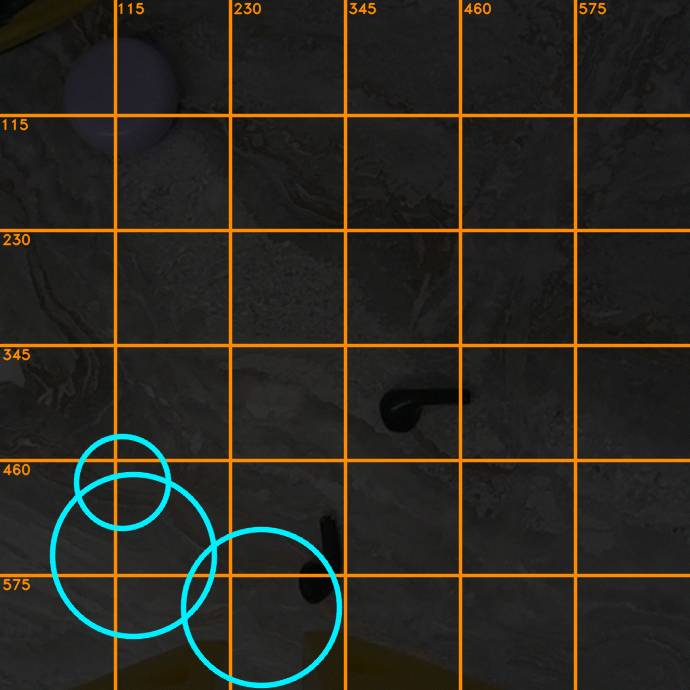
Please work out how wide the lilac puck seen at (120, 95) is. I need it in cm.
5.0

